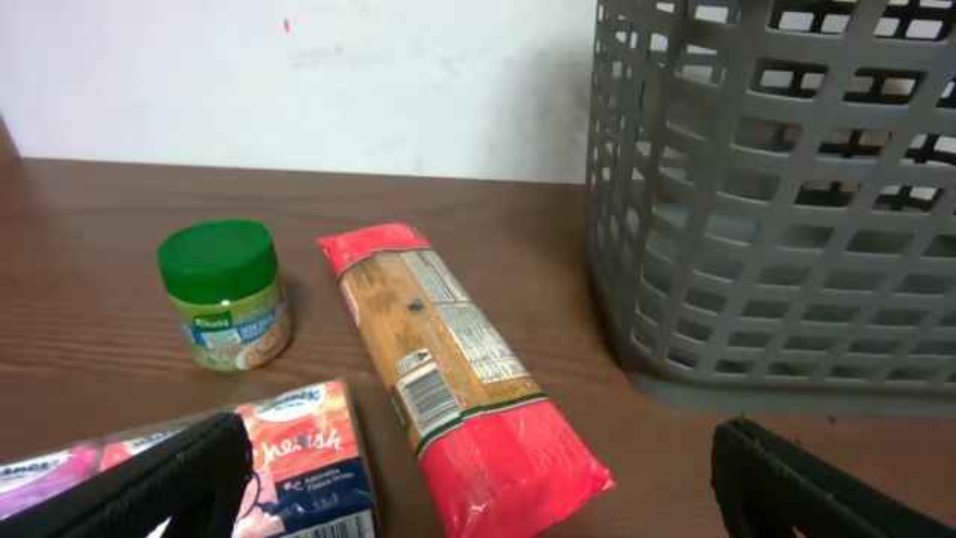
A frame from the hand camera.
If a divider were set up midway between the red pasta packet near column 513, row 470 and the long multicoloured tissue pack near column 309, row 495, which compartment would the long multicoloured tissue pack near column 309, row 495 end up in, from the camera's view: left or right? Left
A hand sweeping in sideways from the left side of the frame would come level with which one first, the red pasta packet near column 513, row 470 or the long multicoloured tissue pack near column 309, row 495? The long multicoloured tissue pack
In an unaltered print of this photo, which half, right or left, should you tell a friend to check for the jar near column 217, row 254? Left
